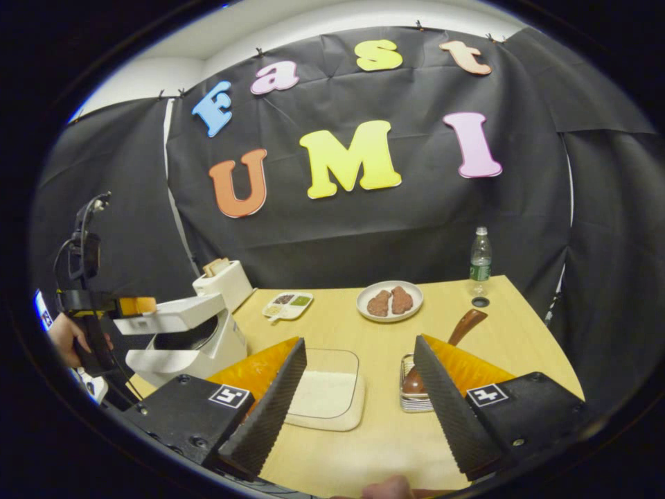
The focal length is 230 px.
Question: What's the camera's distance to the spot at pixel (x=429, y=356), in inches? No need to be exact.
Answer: It's roughly 4 in from the lens.

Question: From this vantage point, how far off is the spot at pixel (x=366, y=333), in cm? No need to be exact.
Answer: Depth: 52 cm.

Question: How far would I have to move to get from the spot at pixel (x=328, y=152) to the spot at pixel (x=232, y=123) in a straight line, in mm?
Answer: That's roughly 527 mm.

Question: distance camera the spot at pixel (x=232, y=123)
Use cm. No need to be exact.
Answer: The spot at pixel (x=232, y=123) sits about 82 cm away.

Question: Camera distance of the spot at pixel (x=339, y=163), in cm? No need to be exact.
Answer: Its depth is about 80 cm.

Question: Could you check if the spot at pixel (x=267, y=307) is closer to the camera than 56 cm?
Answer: no

